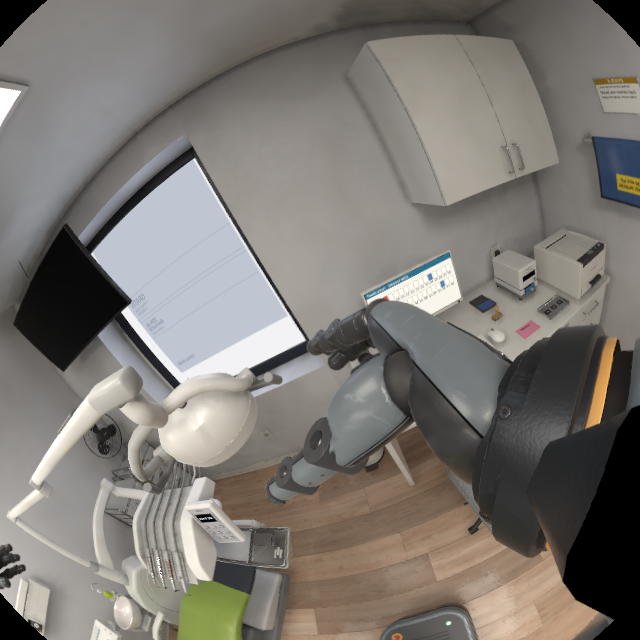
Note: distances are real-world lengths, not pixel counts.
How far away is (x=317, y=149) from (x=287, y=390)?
1377mm

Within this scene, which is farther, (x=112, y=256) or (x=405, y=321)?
(x=112, y=256)

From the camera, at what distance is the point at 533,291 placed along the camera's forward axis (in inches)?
43.38

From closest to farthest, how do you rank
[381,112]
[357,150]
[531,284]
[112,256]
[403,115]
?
1. [403,115]
2. [381,112]
3. [357,150]
4. [531,284]
5. [112,256]

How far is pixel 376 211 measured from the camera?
1136 mm

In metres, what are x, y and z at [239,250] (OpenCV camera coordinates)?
(-0.464, -0.401, 1.374)

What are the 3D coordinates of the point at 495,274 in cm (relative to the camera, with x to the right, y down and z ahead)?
(105.8, -27.4, 125.8)

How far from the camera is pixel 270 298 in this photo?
1.532m

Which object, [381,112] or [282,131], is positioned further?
[282,131]

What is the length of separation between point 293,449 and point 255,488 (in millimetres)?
520

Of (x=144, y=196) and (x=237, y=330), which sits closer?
(x=144, y=196)

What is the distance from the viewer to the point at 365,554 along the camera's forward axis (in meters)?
1.040

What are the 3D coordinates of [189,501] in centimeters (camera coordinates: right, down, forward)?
(-48.1, 66.9, 67.9)

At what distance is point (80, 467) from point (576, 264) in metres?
3.499

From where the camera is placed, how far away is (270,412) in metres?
1.647

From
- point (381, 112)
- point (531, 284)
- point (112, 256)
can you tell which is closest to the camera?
point (381, 112)

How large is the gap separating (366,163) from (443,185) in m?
0.411

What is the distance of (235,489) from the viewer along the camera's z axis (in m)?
1.849

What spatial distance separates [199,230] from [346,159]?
35.12 inches

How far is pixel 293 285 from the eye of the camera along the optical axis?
126.2 cm

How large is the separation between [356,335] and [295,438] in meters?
1.901

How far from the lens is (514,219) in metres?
1.206

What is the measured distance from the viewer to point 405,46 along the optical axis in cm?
50.5
